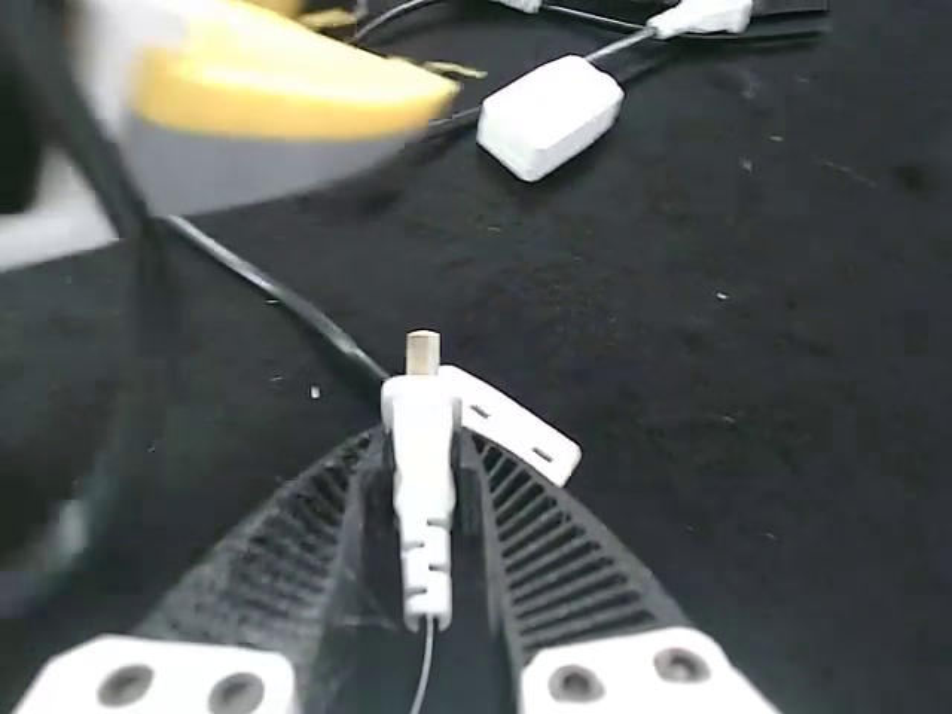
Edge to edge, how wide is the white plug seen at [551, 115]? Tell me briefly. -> About 3.2 cm.
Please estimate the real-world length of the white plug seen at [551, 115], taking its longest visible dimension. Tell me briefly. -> Roughly 5.2 cm at its longest.
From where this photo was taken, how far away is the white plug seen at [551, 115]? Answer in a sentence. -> The depth is 23.5 cm.
